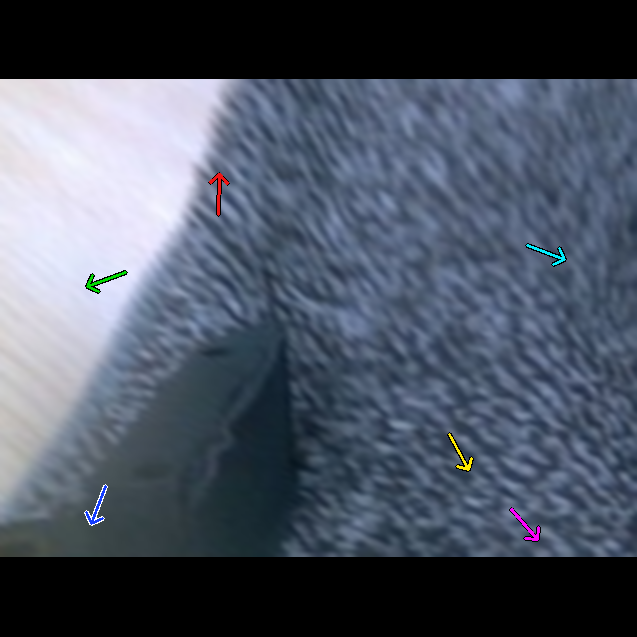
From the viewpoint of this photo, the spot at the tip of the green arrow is 14.0 centimeters away.
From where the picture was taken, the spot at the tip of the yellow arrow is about 9.7 centimeters away.
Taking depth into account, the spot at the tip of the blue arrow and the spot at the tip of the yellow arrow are 4.5 centimeters apart.
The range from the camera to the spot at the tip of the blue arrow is 6.9 centimeters.
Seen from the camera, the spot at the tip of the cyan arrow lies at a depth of 11.3 centimeters.
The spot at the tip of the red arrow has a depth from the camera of 13.2 centimeters.
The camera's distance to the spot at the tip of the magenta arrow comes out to 9.2 centimeters.
